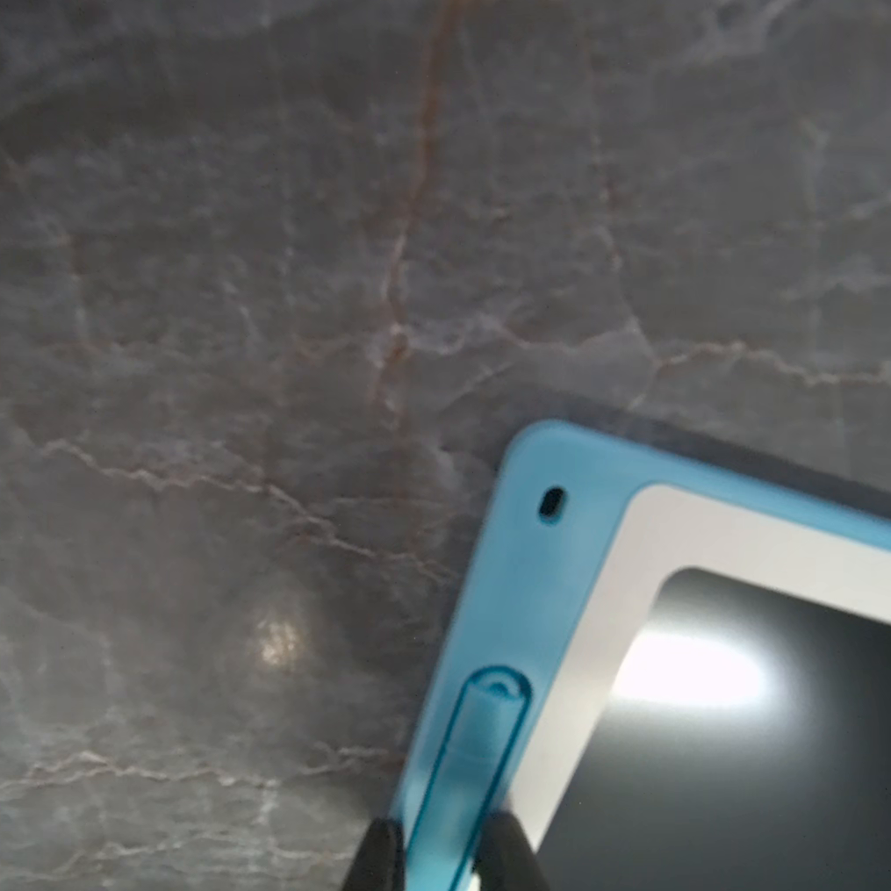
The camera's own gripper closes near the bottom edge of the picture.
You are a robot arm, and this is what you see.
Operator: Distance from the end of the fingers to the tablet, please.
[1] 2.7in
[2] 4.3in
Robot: [1] 2.7in
